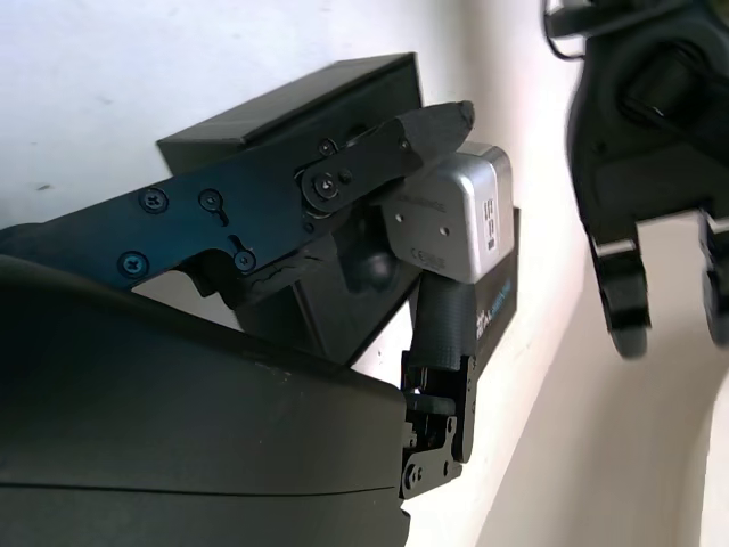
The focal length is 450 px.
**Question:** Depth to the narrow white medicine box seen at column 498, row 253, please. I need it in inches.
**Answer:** narrow white medicine box not visible

**Question:** How far into the scene is point column 501, row 454, counting from the camera (inches)?
**Answer:** 20 in

**Question:** Can you tell how far point column 537, row 413 is from the camera (inches)?
**Answer:** 25 in

